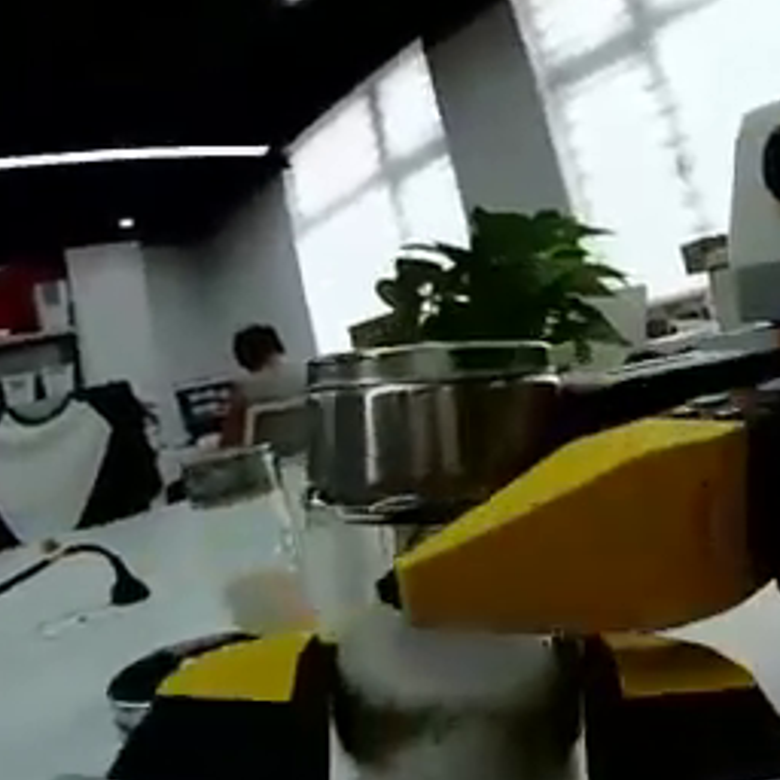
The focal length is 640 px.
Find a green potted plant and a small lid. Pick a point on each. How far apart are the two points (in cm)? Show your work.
Green potted plant: at (525, 281), depth ≈ 93.9 cm
Small lid: at (479, 358), depth ≈ 9.6 cm
Gap across the image ≈ 14.1 cm
Depth gap = 93.9 - 9.6 = 84.3 cm
Straight-line distance = sqrt(gap across the image^2 + depth gap^2) = sqrt(14.1^2 + 84.3^2) = 85.5 cm
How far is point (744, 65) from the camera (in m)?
2.093
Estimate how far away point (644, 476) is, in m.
0.073
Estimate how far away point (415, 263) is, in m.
1.003
